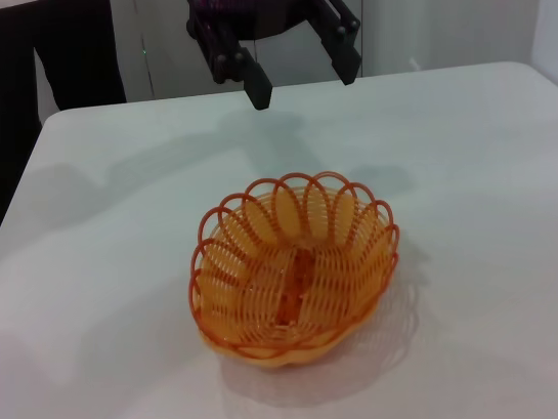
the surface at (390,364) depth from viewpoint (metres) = 0.401
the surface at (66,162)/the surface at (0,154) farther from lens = surface at (0,154)
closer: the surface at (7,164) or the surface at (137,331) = surface at (137,331)
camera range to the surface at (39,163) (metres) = 0.638
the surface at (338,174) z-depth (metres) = 0.555
